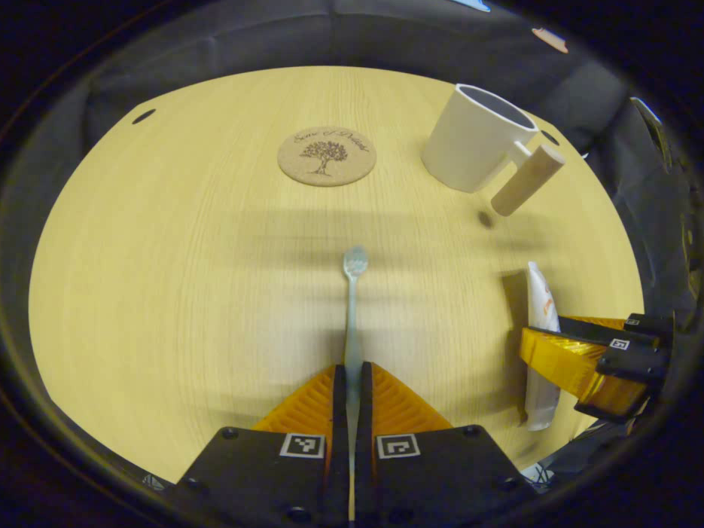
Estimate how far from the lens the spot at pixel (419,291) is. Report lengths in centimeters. The camera is 17.1 cm from the spot at pixel (419,291).
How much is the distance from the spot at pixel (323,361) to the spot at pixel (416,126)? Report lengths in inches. Approximately 12.2 in.
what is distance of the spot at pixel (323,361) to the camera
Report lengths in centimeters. It's roughly 14.6 cm from the lens.
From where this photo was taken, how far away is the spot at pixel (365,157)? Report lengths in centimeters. Depth: 21.5 cm.
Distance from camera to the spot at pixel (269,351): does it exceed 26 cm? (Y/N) N
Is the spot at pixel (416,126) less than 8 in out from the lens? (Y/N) N
